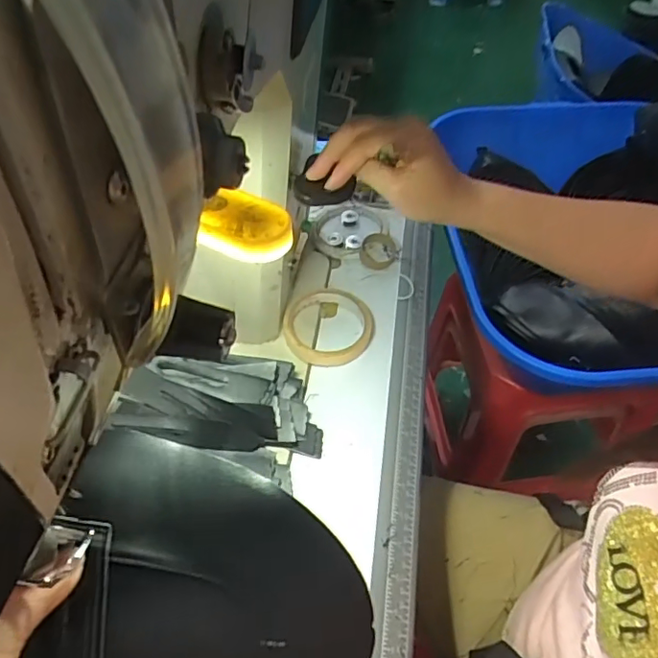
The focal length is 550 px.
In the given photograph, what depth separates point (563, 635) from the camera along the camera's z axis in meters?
0.365

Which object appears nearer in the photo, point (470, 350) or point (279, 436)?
point (279, 436)

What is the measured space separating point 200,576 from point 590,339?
0.553 metres

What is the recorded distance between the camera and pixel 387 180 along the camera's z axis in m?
0.381

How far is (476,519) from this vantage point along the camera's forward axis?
0.573m

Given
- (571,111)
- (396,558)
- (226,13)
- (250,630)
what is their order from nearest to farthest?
(226,13)
(250,630)
(396,558)
(571,111)

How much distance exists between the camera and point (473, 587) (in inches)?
21.21

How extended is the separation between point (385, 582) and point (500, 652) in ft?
0.357

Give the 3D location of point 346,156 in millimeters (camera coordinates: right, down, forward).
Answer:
(12, -121, 389)

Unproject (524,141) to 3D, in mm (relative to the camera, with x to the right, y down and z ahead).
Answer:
(335, -322, 953)

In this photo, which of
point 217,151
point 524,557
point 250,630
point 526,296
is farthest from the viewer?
point 526,296

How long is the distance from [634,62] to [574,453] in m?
1.125

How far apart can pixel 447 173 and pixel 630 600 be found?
28.0 cm

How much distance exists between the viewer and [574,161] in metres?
0.976

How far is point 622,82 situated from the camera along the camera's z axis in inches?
63.00

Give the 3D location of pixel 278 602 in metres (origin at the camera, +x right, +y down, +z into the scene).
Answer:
(-0.024, 0.130, 0.263)

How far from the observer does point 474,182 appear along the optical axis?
0.410 metres

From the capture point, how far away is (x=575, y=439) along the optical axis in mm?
1248

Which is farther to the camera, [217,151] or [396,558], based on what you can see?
[396,558]

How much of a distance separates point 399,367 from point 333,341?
0.230ft

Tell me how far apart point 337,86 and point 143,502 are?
204.8 cm

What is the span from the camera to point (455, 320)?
3.279 ft
